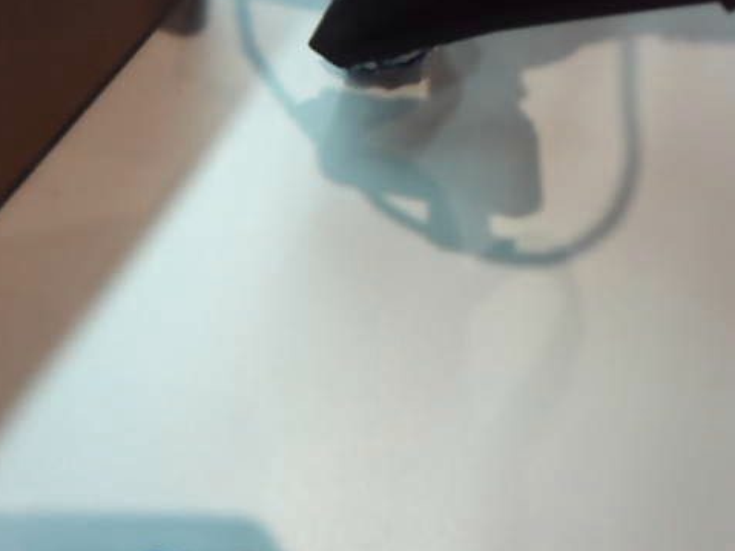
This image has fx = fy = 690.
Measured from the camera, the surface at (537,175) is 19 centimetres away.
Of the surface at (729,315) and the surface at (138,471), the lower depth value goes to the surface at (138,471).
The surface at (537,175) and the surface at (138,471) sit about 12 centimetres from each other.
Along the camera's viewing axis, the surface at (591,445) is 16 centimetres out.
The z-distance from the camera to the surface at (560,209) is 19 centimetres.
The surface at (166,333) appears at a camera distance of 15 centimetres.
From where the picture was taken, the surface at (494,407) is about 16 centimetres away.
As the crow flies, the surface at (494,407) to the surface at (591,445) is 2 centimetres.
